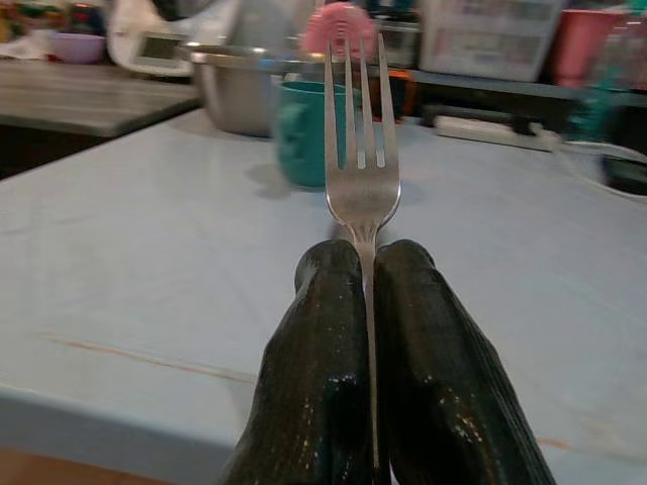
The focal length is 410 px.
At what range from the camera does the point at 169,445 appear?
0.571ft

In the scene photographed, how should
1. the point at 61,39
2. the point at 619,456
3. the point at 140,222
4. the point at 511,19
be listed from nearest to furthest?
1. the point at 619,456
2. the point at 140,222
3. the point at 511,19
4. the point at 61,39

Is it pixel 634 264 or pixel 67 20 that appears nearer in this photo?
pixel 634 264

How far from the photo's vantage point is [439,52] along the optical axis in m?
0.771

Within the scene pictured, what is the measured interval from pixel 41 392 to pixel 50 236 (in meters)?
0.148

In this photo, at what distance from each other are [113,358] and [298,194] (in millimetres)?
235

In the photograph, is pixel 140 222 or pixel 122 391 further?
pixel 140 222

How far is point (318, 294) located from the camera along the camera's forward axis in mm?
71

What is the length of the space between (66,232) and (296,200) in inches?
7.27

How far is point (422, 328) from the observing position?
0.210 ft

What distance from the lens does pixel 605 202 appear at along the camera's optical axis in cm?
45.6

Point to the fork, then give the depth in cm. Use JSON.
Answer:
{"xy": [363, 192], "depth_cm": 12.2}

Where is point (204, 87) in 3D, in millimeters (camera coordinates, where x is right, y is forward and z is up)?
(-165, 579, 213)

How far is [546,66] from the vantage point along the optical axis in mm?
772

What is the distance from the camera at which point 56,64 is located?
3.432 ft

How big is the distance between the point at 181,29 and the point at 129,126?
434 millimetres

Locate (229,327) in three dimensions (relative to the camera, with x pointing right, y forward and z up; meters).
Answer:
(-0.049, 0.220, -0.048)

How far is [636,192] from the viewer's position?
498mm
